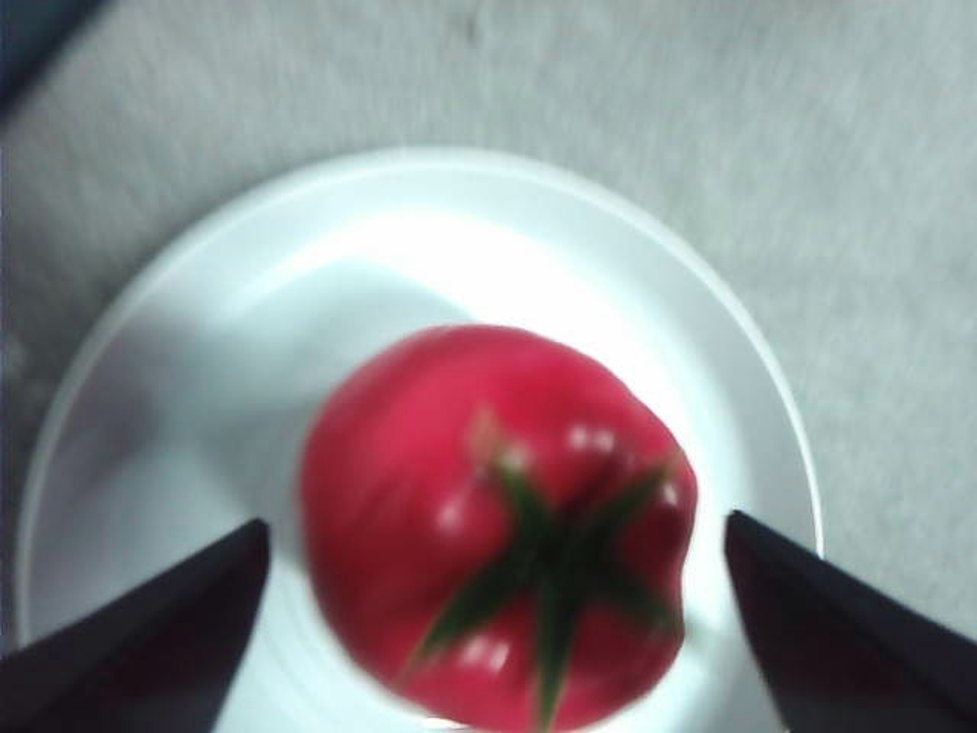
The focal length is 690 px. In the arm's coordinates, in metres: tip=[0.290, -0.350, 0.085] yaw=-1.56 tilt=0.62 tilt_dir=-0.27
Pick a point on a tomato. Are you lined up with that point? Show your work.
Tomato: pixel (498, 526)
Where the gripper would land if lowered vertically: (505, 533)
Error right in the picture ~ -0.004 m
Error up in the picture ~ 0.001 m
Picture right, in the arm's axes = (cos(yaw), sin(yaw)) = (cos(-1.56), sin(-1.56)) = (0.011, -1.000)
Picture up, in the arm's axes = (-sin(yaw), cos(yaw)) = (1.000, 0.011)
Move = error right * picture right + error up * picture up = -0.004 * (0.011, -1.000) + 0.001 * (1.000, 0.011) = (0.001, 0.004) m
Target = tip + move = (0.290, -0.350) + (0.001, 0.004) = (0.291, -0.346) m
Distance to move = sqrt(0.001**2 + 0.004**2) = 0.004 m
Lined up (within 0.02 m)? 0.004 < 0.02, so yes
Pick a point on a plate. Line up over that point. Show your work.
Plate: pixel (200, 384)
Where the gripper would land if lowered vertically: (505, 533)
Error right in the picture ~ -0.064 m
Error up in the picture ~ 0.036 m
Picture right, in the arm's axes = (cos(yaw), sin(yaw)) = (cos(-1.56), sin(-1.56)) = (0.011, -1.000)
Picture up, in the arm's axes = (-sin(yaw), cos(yaw)) = (1.000, 0.011)
Move = error right * picture right + error up * picture up = -0.064 * (0.011, -1.000) + 0.036 * (1.000, 0.011) = (0.035, 0.064) m
Target = tip + move = (0.290, -0.350) + (0.035, 0.064) = (0.325, -0.286) m
Distance to move = sqrt(0.035**2 + 0.064**2) = 0.073 m
Lined up to begin with (within 0.02 m)? 0.073 >= 0.02, so no
